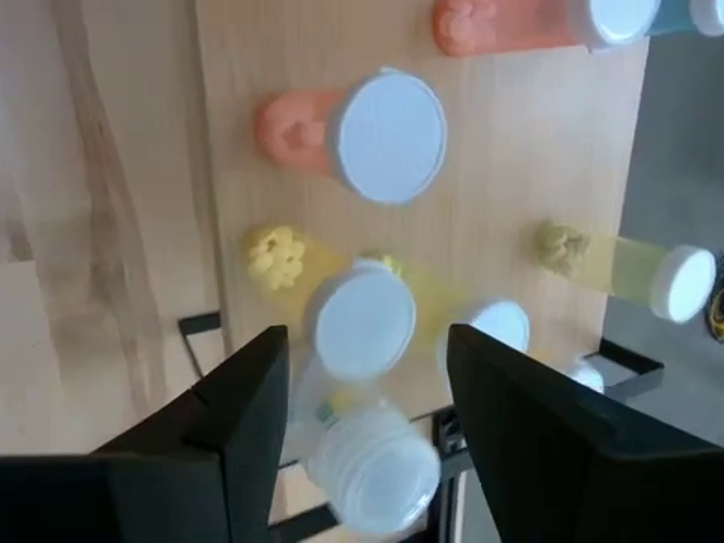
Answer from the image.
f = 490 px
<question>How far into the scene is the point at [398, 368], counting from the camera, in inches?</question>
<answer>8.0in</answer>
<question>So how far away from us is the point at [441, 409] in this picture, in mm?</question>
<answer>223mm</answer>
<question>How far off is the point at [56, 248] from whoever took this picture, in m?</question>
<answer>0.255m</answer>
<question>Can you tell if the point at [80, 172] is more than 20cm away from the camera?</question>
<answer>yes</answer>
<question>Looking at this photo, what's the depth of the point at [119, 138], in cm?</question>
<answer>25.6cm</answer>
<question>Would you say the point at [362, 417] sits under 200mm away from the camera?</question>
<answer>yes</answer>
